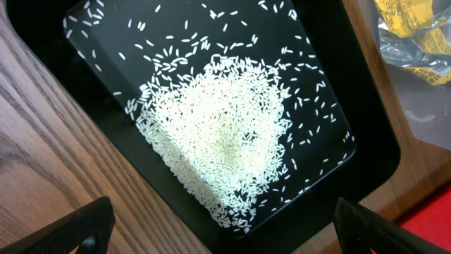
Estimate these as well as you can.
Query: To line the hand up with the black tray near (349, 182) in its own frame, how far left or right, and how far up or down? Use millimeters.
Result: right: 123, then down: 74
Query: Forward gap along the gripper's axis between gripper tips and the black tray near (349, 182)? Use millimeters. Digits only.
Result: 107
